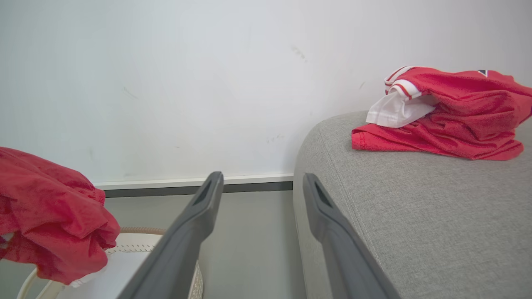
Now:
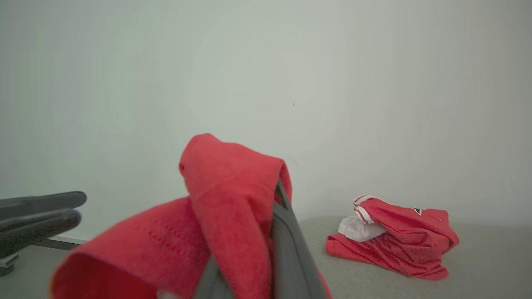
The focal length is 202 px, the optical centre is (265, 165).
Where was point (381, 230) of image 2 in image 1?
[427, 108]
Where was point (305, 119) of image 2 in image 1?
out of view
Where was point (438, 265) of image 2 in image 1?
[510, 141]
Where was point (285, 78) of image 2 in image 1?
out of view
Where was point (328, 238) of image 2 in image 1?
[353, 132]
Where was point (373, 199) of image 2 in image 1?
[415, 68]
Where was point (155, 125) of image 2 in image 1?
[111, 29]
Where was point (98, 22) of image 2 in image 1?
out of view
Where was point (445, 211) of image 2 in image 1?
[511, 78]
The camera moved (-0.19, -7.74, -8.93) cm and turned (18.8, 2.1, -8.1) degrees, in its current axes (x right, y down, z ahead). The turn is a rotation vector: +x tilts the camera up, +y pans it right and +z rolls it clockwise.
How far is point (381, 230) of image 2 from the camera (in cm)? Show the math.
Same point in image 1: (427, 108)
Lens distortion: too large to triangulate
Depth by eye ~ 36.4 cm
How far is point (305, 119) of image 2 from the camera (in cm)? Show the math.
Same point in image 1: out of view, so can't triangulate
Depth by eye ~ 56.8 cm
